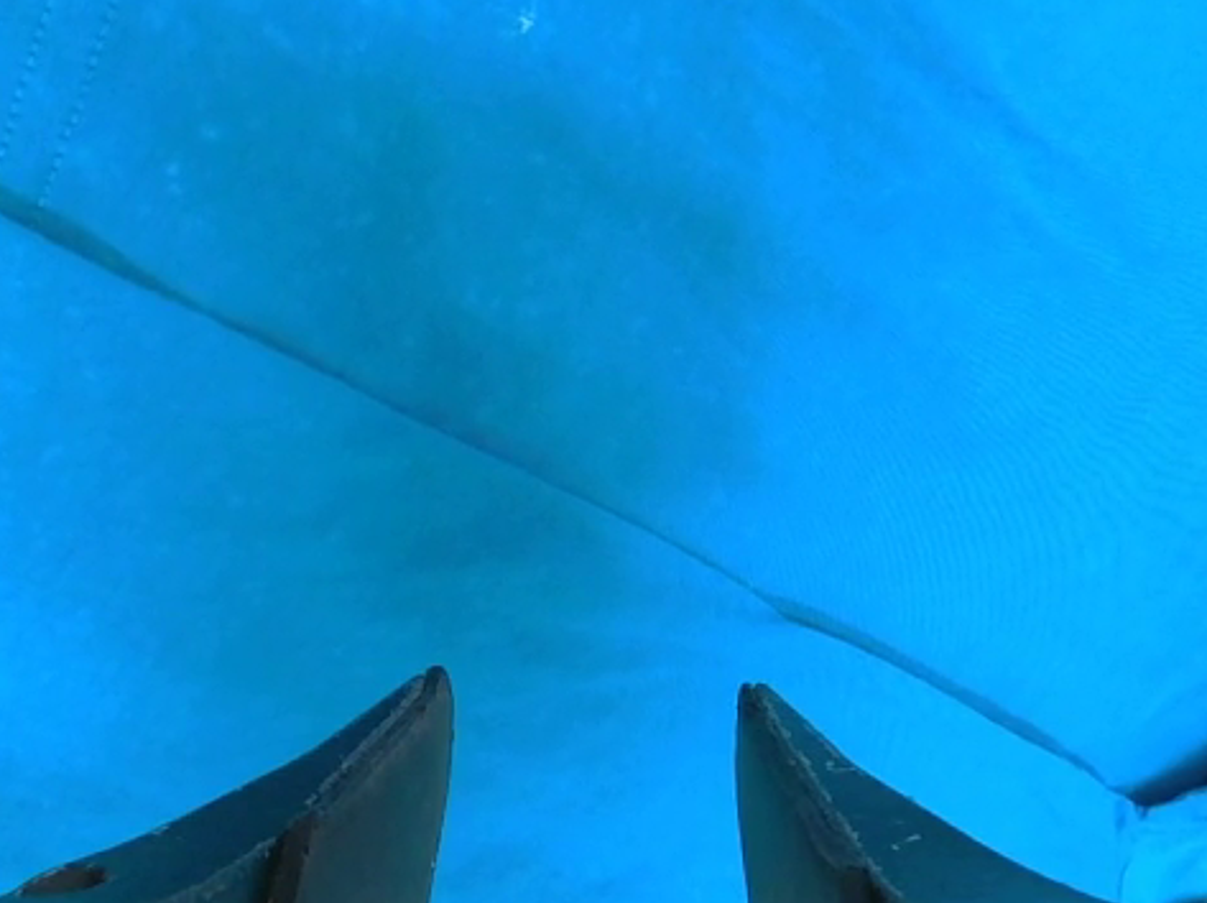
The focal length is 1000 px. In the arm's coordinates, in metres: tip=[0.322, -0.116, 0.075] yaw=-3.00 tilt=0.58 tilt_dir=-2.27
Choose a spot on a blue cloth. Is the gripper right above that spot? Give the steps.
Blue cloth: pixel (932, 353)
Where the gripper would land: (464, 530)
Offset right in the image ≈ 0.110 m
Offset up in the image ≈ 0.024 m
Image right, in the arm's axes = (cos(yaw), sin(yaw)) = (cos(-3.00), sin(-3.00)) = (-0.990, -0.141)
Image up, in the arm's axes = (-sin(yaw), cos(yaw)) = (0.141, -0.990)
Move = offset right × image right + offset up × image up = 0.110 × (-0.990, -0.141) + 0.024 × (0.141, -0.990) = (-0.106, -0.039) m
Goal = tip + move = (0.322, -0.116) + (-0.106, -0.039) = (0.216, -0.155) m
Length of the move = √((-0.106)² + (-0.039)²) = 0.113 m
Lined up (within 0.02 m)? 0.113 ≥ 0.02, so no
